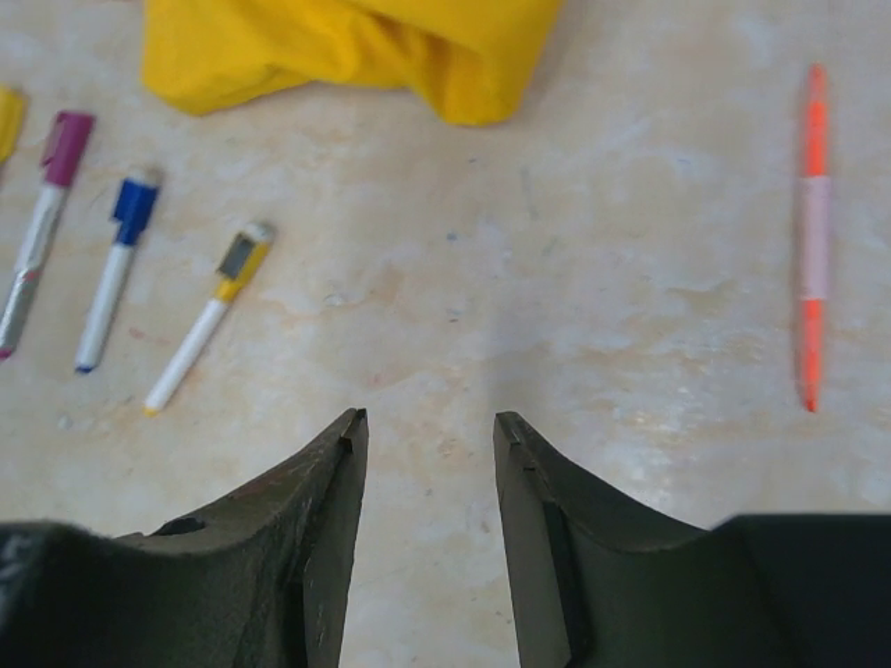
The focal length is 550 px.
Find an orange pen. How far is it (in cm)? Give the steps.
Pixel: (812, 237)
Edges: (810, 411), (815, 64)
Apparent size = √((815 - 810)² + (411 - 64)²) = 347 px
True size ≈ 14.0 cm
Depth = focal length × true size / apparent size = 550 × 14.0 / 347 = 22.2 cm
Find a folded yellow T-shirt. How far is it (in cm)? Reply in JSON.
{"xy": [362, 49], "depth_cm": 22.0}
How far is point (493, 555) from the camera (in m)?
0.250
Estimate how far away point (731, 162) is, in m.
0.225
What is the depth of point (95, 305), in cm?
27.8
